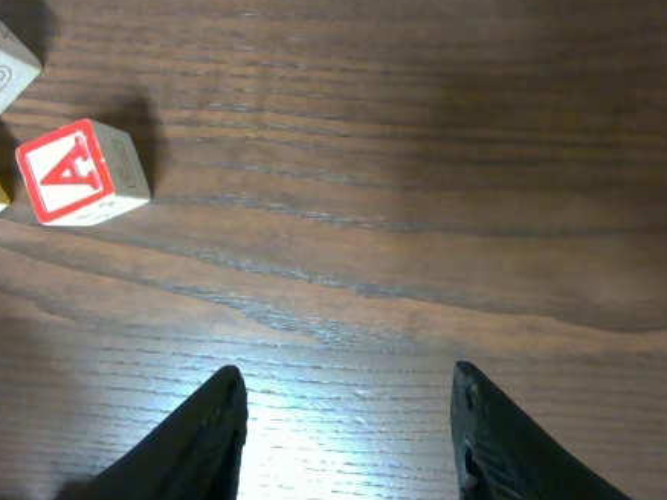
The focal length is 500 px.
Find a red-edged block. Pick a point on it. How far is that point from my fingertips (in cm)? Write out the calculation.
Where the fingertips would meet: pixel (337, 408), depth ≈ 9.5 cm
Red-edged block: pixel (77, 162), depth ≈ 17.1 cm
Ahead = object depth − fingertip depth = 17.1 − 9.5 = 7.6 cm
Right of the fingertips ≈ -9.0 cm
Down from the fingertips ≈ -5.7 cm
Straight-line distance = √(ahead² + right² + down²) = √(7.6² + (-9.0)² + (-5.7)²) = 13.1 cm
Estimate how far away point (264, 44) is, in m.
0.197
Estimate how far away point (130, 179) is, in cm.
18.5
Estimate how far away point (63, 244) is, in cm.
20.1
